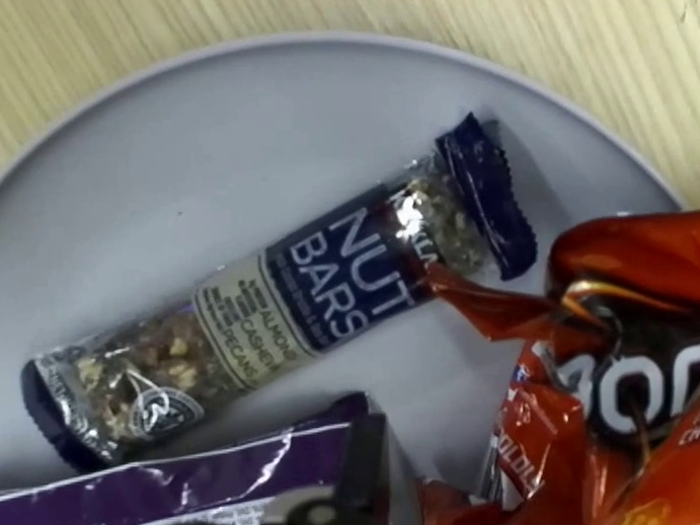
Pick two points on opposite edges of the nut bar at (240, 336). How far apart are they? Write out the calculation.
Actual span ≈ 15.7 cm
Opposite edges: (50, 442), (510, 186)
Apparent span = √((510 - 50)² + (442 - 186)²) = 526 px
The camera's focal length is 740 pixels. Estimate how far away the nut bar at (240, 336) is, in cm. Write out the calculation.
Depth = focal length · actual span / apparent span = 740 · 15.7 / 526 = 22.1 cm
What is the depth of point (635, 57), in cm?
21.5
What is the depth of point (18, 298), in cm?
22.2
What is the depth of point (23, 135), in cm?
21.7
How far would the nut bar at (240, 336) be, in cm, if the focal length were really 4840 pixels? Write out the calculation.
Depth = focal length · actual span / apparent span = 4840 · 15.7 / 526 = 144.5 cm
